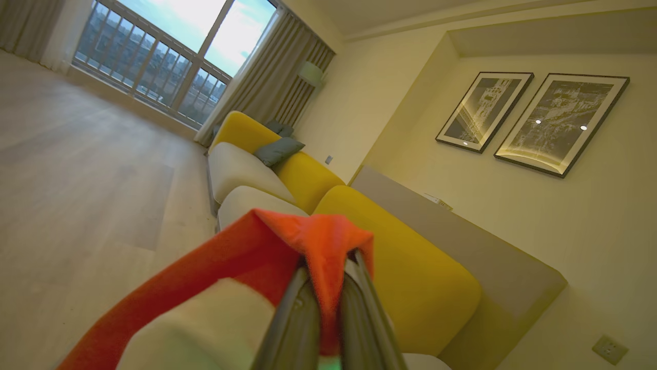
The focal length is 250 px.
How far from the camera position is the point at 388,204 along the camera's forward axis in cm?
176.0

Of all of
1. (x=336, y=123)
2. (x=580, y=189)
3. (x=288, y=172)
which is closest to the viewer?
(x=580, y=189)

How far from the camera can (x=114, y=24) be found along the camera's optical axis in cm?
278.4

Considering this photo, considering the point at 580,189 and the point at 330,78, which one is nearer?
the point at 580,189

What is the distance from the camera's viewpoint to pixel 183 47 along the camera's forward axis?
10.396 feet

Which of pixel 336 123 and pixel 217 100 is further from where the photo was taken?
pixel 217 100

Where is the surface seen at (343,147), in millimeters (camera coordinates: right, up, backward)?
(160, 391, -2641)

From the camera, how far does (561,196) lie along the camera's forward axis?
1.356 metres

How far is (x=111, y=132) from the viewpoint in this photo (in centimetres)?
204.8

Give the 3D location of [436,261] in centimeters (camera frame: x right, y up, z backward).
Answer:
(45.7, -32.0, -107.1)

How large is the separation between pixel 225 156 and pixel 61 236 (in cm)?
132.0

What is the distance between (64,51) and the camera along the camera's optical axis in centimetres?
249.1

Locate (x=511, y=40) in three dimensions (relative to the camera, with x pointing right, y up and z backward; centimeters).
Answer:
(132.8, 104.5, -179.1)

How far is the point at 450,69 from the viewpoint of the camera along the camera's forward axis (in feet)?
7.711

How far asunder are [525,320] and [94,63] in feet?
14.379

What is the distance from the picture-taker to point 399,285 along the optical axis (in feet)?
3.571

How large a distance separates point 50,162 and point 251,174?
1.068m

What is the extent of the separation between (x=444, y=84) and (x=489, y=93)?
1.592 feet

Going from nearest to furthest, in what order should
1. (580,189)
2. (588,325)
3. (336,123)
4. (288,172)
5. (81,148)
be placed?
(588,325) → (580,189) → (81,148) → (288,172) → (336,123)

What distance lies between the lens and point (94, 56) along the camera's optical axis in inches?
110.41

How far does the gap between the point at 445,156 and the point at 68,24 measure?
3.849 metres

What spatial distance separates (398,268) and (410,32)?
2504 mm

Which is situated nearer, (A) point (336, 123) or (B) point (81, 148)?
(B) point (81, 148)
